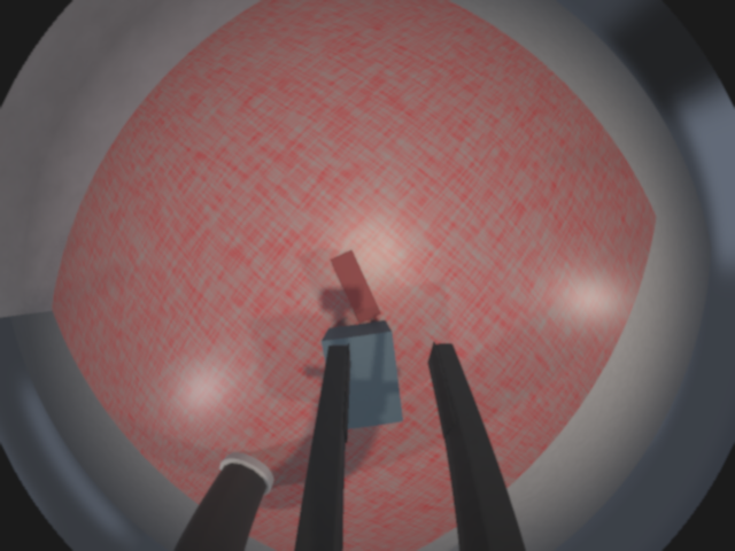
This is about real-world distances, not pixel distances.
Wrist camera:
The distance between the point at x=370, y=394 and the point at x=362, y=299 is 10.1 cm.
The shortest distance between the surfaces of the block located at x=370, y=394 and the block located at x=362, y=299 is 0.5 cm.
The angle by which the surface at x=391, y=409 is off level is 0 degrees.
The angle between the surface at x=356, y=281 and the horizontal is 0 degrees.
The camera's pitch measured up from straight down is 2 degrees.
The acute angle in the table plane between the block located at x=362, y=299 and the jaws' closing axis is 65 degrees.
